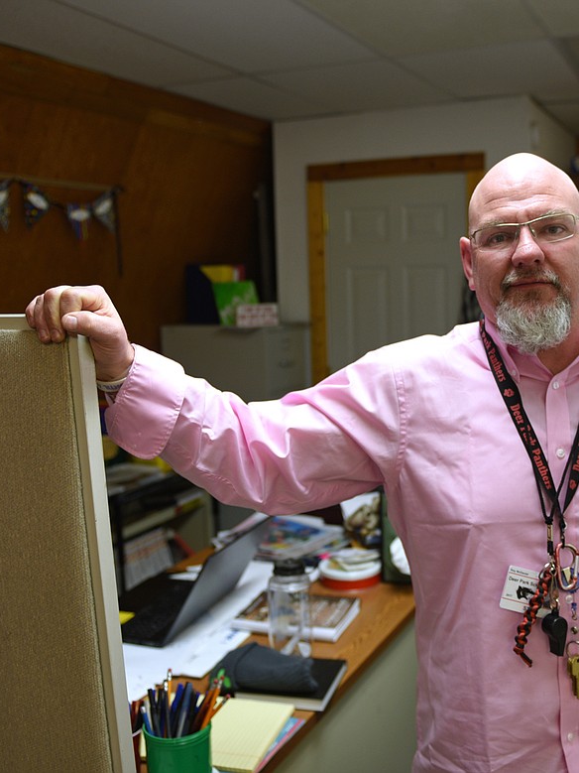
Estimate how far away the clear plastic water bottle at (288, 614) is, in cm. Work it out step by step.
Edge pixels: (288, 558), (288, 654)
Actual size parallel to the image plane ≈ 23.0 cm
Size in pixels = 654 − 558 = 96 px
Focal length ≈ 830 px
Depth = focal length × actual size ÷ size in pixels = 830 × 23.0 ÷ 96 = 198.9 cm
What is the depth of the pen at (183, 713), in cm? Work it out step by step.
Edge pixels: (188, 683), (177, 738)
Actual size parallel to the image plane ≈ 9.2 cm
Size in pixels = √((188 − 177)² + (738 − 683)²) = 56 px
Depth = focal length × actual size ÷ size in pixels = 830 × 9.2 ÷ 56 = 136.4 cm
